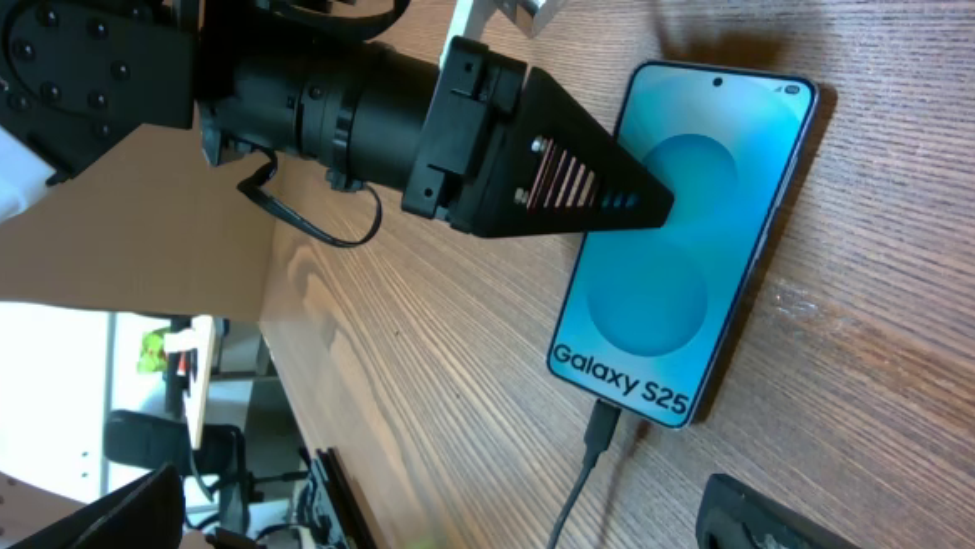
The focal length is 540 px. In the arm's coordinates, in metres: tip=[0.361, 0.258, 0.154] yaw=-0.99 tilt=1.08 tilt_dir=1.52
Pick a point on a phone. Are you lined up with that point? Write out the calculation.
Phone: at (711, 123)
Going straight down, the gripper lands at: (845, 435)
Error right in the image ~ -0.028 m
Error up in the image ~ 0.118 m
Image right, in the arm's axes = (cos(yaw), sin(yaw)) = (cos(-0.99), sin(-0.99)) = (0.549, -0.836)
Image up, in the arm's axes = (-sin(yaw), cos(yaw)) = (0.836, 0.549)
Move = error right * image right + error up * image up = -0.028 * (0.549, -0.836) + 0.118 * (0.836, 0.549) = (0.083, 0.088) m
Goal = tip + move = (0.361, 0.258) + (0.083, 0.088) = (0.444, 0.346) m
Length of the move = sqrt(0.083**2 + 0.088**2) = 0.121 m
Lined up (within 0.02 m)? 0.121 >= 0.02, so no
